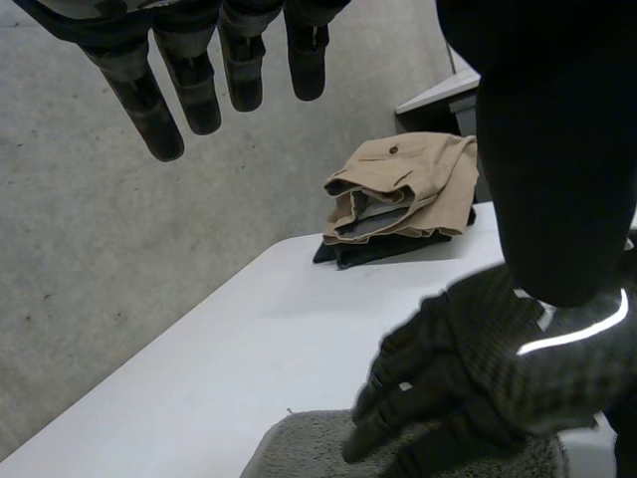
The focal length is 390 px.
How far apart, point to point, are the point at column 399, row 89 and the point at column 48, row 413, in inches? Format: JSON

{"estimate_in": 68.0}

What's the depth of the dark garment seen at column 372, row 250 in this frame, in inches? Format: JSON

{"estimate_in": 26.1}

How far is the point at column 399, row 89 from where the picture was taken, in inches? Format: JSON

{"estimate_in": 70.5}

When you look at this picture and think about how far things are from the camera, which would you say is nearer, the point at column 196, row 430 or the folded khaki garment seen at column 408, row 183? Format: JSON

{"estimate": "point at column 196, row 430"}

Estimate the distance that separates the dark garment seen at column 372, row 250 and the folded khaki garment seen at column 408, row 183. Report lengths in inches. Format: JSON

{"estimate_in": 5.9}

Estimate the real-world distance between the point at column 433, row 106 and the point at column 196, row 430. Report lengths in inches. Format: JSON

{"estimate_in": 66.4}

